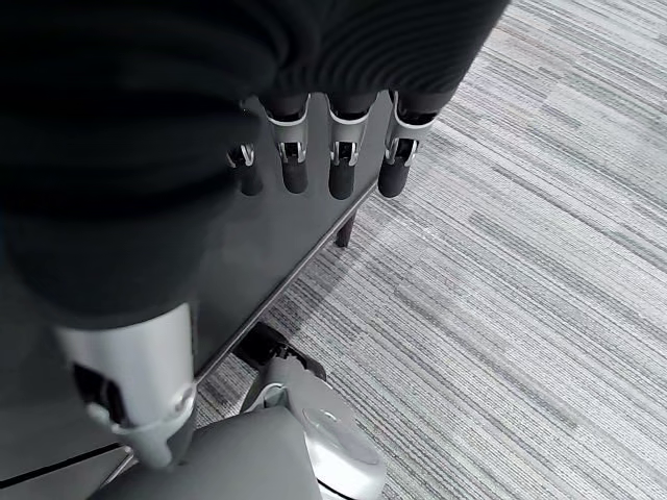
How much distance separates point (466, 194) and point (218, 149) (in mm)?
664

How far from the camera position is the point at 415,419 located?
514mm

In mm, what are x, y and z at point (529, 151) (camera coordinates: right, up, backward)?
(423, 225, -661)

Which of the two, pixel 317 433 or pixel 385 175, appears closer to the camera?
pixel 385 175

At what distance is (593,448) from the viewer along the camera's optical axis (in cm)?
49.8

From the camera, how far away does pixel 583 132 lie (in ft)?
2.202

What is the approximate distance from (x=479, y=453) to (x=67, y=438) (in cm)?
53.2

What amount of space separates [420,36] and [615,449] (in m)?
0.697

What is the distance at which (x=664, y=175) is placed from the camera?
2.087ft

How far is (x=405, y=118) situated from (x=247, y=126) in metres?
0.075

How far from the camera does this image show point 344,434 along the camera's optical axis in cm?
30.0

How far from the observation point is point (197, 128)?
53 mm

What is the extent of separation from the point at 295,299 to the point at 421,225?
0.896 feet

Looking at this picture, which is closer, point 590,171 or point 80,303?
point 80,303

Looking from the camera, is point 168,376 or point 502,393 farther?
point 502,393

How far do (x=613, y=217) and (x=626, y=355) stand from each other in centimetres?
25.3

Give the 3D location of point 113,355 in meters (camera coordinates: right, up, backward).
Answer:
(-0.043, -0.019, -0.069)

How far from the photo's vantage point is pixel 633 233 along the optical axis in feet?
1.972

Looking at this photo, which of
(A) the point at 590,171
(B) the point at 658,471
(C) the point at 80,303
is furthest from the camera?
(A) the point at 590,171

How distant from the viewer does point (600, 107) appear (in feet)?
2.262

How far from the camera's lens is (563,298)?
568 mm

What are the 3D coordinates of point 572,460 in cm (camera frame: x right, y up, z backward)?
(38.4, -29.6, -49.4)

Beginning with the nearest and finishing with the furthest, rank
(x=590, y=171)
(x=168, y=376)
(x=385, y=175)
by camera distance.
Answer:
(x=168, y=376)
(x=385, y=175)
(x=590, y=171)
